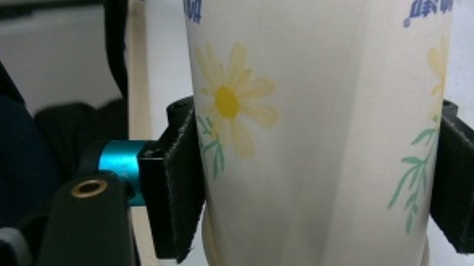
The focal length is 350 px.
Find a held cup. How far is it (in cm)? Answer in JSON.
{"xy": [313, 131], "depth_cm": 6.9}
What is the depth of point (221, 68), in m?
0.070
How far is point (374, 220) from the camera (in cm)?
7.6
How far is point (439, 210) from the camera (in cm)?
9.2
